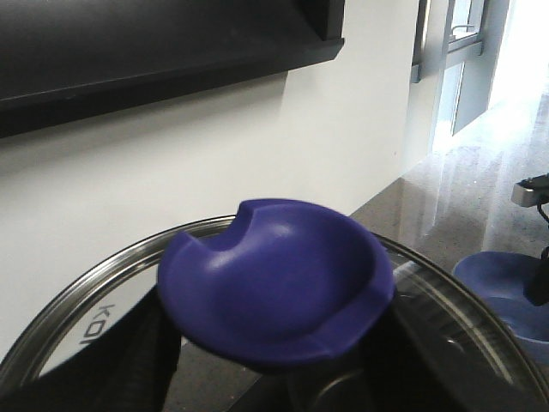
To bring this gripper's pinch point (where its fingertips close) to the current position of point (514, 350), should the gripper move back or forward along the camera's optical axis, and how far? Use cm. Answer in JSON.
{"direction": "forward", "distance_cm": 2.7}

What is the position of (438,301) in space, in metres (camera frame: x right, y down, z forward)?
(0.063, 0.043, 0.163)

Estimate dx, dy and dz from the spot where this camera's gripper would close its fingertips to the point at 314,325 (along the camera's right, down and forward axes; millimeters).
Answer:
(10, 0, -12)

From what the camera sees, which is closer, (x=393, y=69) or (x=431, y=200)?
(x=393, y=69)

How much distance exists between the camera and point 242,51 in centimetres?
36.5

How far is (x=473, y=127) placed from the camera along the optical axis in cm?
121.3

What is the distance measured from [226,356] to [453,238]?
0.679 meters

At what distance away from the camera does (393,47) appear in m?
0.722

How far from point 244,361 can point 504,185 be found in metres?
0.914

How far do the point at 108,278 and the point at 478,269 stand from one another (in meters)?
0.492

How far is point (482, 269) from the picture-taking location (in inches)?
21.15

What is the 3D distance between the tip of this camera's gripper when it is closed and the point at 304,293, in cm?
1.1

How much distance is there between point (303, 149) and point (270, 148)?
0.075 metres

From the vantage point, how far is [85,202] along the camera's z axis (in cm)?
35.5

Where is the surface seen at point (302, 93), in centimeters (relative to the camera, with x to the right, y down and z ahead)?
(3.6, -12.5, 55.5)

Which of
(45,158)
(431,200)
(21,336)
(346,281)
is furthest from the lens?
(431,200)

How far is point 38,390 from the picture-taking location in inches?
2.55

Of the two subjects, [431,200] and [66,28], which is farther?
[431,200]

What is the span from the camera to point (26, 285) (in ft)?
1.101

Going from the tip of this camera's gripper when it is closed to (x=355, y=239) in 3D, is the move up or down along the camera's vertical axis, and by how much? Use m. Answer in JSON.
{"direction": "up", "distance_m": 0.019}

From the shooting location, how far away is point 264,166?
535 mm

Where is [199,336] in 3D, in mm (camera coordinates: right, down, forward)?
(-16, 32, 93)

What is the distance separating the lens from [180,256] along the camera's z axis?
0.112 m

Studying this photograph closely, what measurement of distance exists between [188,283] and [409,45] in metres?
0.766

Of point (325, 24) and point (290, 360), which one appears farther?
point (325, 24)

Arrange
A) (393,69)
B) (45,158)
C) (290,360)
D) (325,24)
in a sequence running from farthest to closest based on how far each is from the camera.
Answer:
(393,69), (325,24), (45,158), (290,360)

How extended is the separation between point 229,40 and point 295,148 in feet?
0.785
